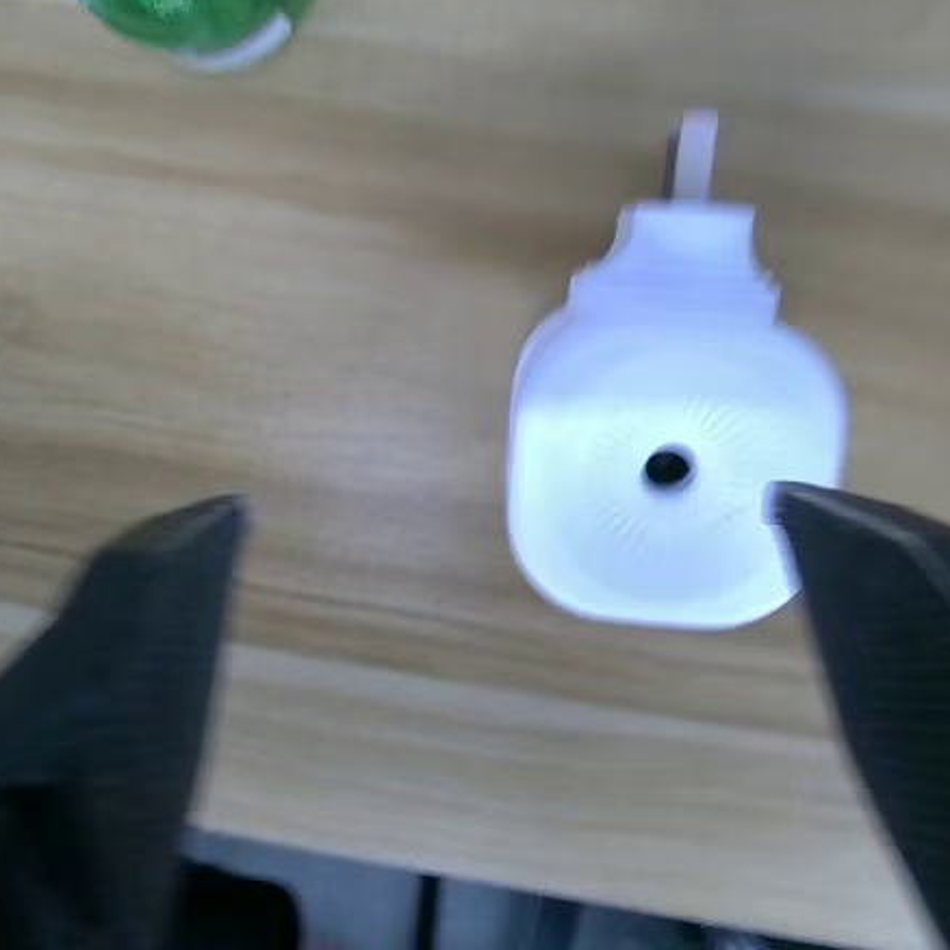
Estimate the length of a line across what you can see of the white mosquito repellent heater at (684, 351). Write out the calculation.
Real size ≈ 9.3 cm
Opposite edges: (666, 624), (700, 113)
Size in pixels = √((700 − 666)² + (624 − 113)²) = 512 px
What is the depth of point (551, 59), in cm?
16.3
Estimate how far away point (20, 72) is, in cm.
17.3
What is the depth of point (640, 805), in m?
0.20
